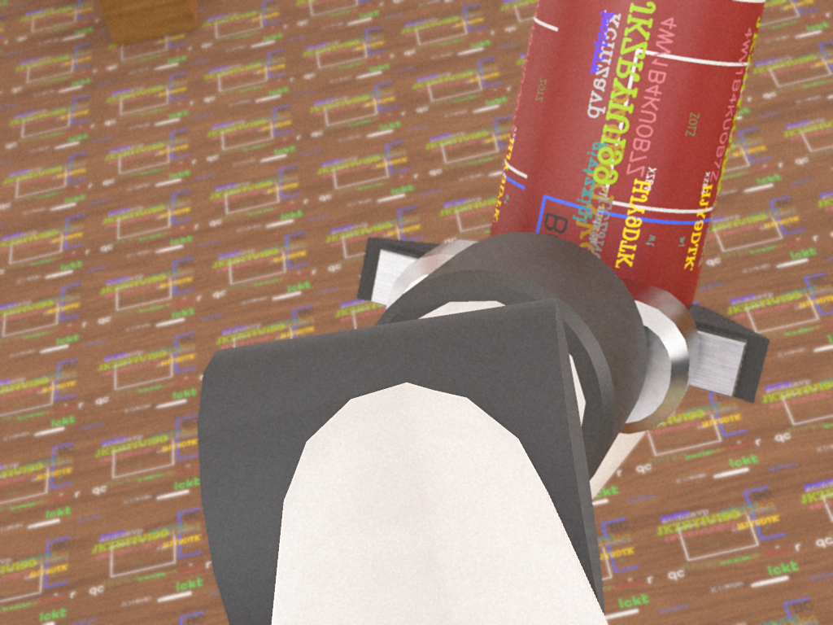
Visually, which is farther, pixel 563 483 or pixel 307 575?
pixel 563 483

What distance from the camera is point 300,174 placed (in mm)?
2817

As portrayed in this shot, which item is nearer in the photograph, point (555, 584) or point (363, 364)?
point (555, 584)

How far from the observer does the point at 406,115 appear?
2.883 m

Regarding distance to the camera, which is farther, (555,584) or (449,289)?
(449,289)

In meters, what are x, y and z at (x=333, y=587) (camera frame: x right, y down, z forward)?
(-0.013, 0.042, 0.271)

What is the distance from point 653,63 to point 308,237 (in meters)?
2.133

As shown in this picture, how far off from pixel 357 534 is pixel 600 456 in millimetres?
202

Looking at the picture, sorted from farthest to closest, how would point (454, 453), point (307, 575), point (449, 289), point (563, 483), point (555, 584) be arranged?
point (449, 289) > point (563, 483) > point (454, 453) > point (307, 575) > point (555, 584)

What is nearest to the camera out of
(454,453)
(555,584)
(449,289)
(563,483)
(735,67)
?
(555,584)

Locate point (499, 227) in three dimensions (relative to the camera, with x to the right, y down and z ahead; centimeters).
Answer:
(2.9, -3.0, 61.4)

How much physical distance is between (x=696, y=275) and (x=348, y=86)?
2.403 meters

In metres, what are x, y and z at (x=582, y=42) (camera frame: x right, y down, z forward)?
(0.054, -0.089, 0.578)

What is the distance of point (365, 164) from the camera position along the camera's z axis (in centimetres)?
280.2

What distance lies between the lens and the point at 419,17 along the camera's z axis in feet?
10.168

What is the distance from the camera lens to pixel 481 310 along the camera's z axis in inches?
16.24

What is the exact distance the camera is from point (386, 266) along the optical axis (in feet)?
1.926

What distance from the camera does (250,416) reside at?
0.391 m

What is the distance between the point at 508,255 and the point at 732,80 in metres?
0.134

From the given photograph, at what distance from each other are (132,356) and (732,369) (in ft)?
6.773

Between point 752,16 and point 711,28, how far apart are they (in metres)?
0.020

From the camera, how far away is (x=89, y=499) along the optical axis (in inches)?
92.81

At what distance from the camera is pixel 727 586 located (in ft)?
6.705
